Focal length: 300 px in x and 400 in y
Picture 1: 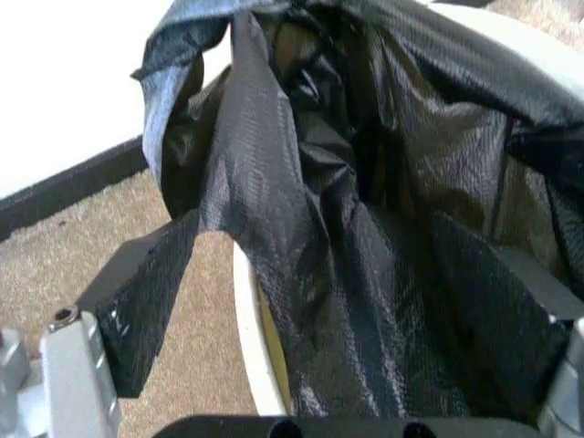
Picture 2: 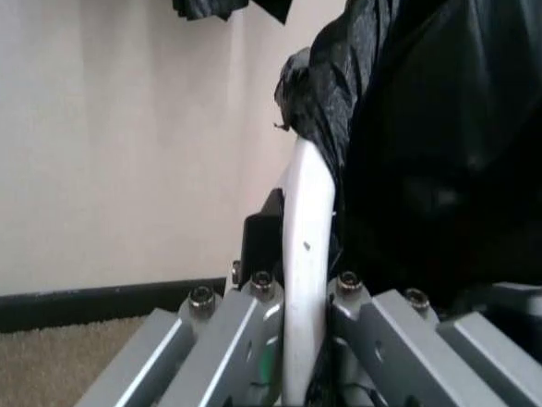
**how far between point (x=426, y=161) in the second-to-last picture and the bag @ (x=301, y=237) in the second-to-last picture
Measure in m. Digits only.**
0.056

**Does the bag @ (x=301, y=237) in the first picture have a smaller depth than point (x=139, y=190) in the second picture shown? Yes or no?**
Yes

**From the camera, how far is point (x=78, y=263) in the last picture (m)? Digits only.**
0.429

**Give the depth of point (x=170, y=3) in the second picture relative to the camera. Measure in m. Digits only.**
0.337

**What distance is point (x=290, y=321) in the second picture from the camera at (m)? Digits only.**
0.089

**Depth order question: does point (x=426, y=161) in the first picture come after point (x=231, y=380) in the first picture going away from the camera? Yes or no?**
No

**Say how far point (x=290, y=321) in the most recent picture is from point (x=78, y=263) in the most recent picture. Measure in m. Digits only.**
0.449

